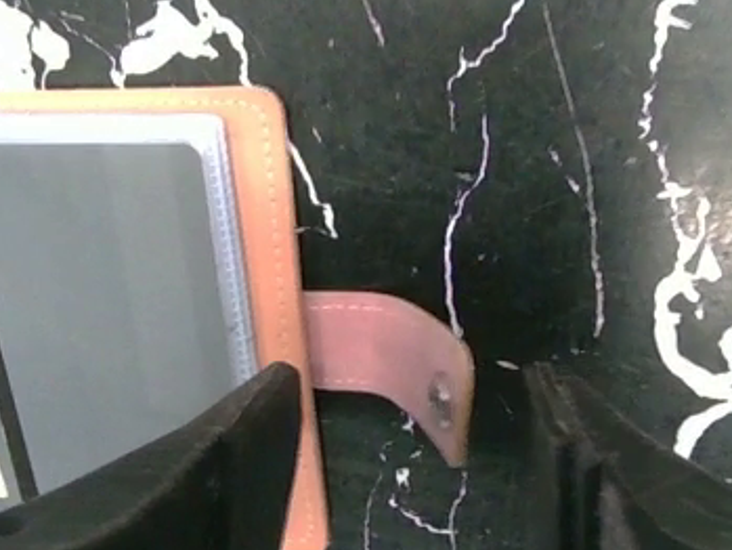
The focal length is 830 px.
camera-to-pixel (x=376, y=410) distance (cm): 17.6
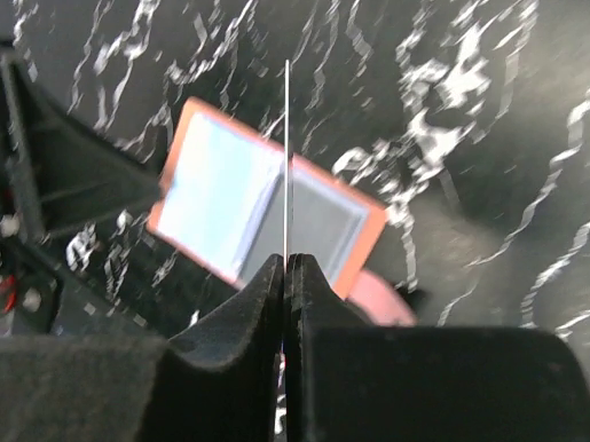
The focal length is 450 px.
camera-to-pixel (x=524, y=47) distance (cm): 21.4
